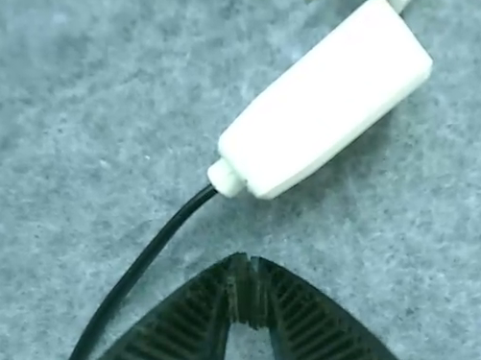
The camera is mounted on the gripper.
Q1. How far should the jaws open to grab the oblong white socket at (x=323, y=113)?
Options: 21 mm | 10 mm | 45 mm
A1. 21 mm

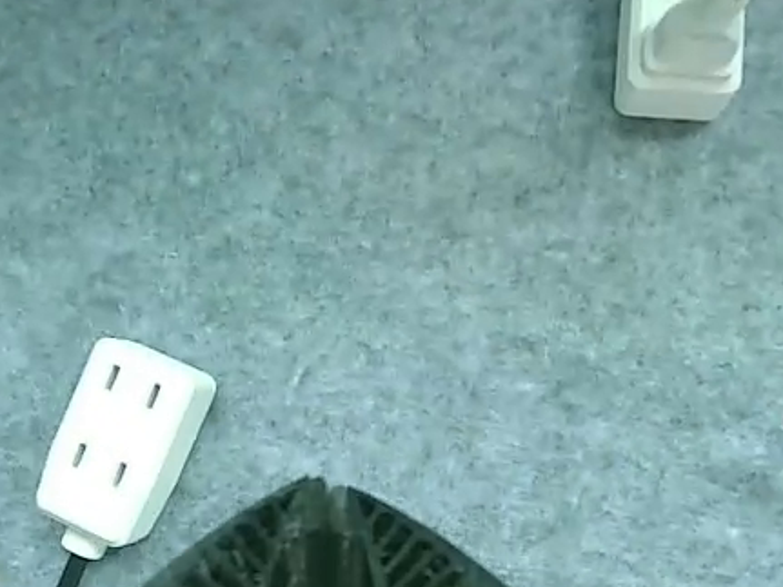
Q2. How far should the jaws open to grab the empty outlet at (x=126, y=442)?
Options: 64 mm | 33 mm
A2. 33 mm

